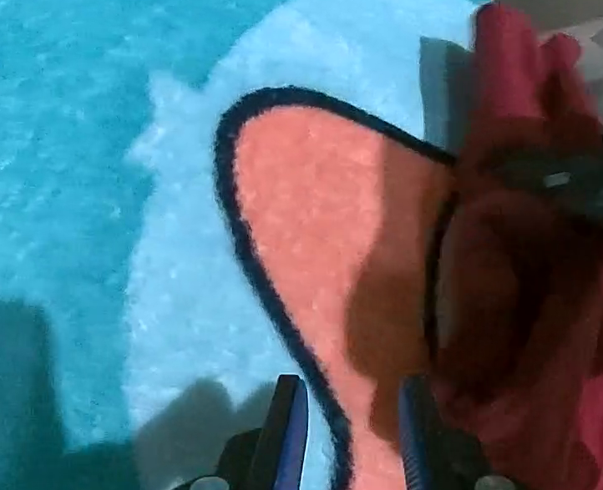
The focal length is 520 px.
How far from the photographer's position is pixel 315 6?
0.240 meters

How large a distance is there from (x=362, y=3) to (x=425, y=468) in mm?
248

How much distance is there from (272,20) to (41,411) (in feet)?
0.613

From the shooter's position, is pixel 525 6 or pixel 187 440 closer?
pixel 187 440

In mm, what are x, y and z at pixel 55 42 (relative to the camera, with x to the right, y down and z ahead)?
(-93, -75, 165)

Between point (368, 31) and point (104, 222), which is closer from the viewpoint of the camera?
point (104, 222)

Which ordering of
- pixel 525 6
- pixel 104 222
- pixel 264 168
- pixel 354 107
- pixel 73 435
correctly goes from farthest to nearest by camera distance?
pixel 525 6 → pixel 354 107 → pixel 264 168 → pixel 104 222 → pixel 73 435

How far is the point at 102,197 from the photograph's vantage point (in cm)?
16.2

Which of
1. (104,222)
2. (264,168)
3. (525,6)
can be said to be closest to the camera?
(104,222)

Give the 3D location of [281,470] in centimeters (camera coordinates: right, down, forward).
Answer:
(-0.4, 4.1, 8.7)

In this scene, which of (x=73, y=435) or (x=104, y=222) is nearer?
(x=73, y=435)

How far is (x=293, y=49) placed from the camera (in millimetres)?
224

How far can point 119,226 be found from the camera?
0.163 meters

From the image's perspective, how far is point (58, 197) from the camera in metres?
0.154

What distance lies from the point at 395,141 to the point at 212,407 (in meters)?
0.150

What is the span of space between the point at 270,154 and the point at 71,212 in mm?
82

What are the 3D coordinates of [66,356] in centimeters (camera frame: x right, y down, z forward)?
(-7.3, 3.3, 14.3)

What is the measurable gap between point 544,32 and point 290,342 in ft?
1.210

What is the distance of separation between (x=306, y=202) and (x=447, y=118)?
4.46 inches

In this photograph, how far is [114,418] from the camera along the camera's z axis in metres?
0.145

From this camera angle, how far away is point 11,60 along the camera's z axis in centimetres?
15.5

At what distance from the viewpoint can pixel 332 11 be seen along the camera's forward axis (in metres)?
0.244

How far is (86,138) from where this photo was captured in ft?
0.540
